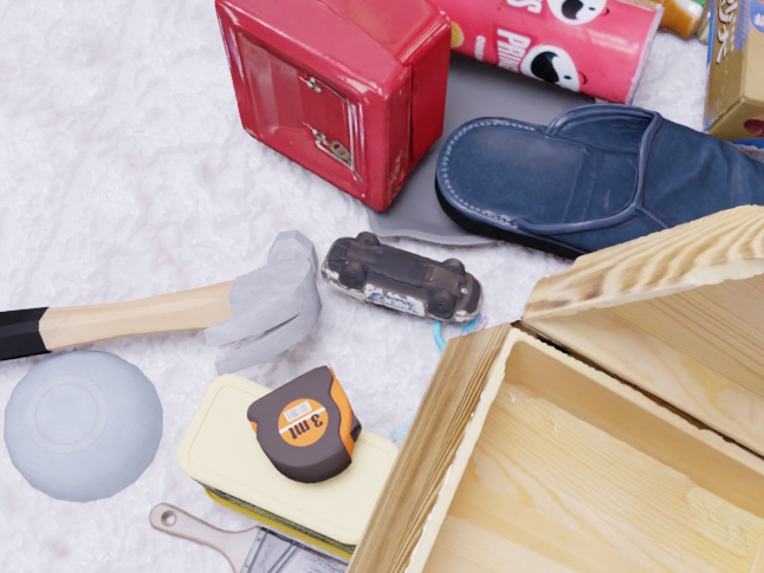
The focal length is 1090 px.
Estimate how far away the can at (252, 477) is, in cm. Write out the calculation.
Edges: (190, 422), (377, 502)
Real span ≈ 12.9 cm
Span in the image = √((377 − 190)² + (502 − 422)²) = 203 px
Depth = focal length × real span ÷ span in the image = 1090 × 12.9 ÷ 203 = 69.3 cm
